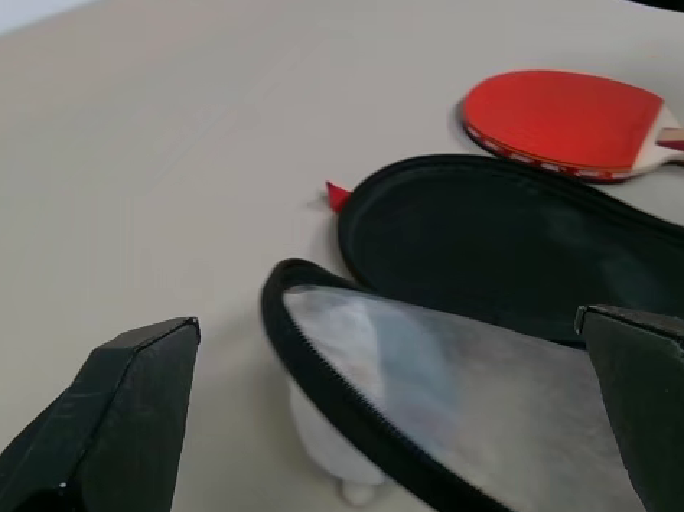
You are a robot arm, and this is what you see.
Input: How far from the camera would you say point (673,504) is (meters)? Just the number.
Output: 0.076
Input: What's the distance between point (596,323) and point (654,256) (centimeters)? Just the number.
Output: 26.7
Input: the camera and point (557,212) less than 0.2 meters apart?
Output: Nope
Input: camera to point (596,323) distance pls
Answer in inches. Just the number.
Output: 4.0
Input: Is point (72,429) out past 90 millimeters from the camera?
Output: Nope
